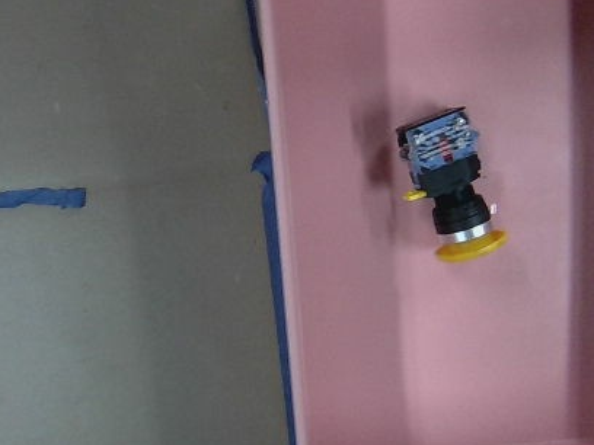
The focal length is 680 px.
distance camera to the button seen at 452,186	35.4 centimetres
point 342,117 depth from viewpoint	37.2 centimetres
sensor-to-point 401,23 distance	36.5 centimetres
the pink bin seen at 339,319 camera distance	39.4 centimetres
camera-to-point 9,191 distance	36.8 centimetres
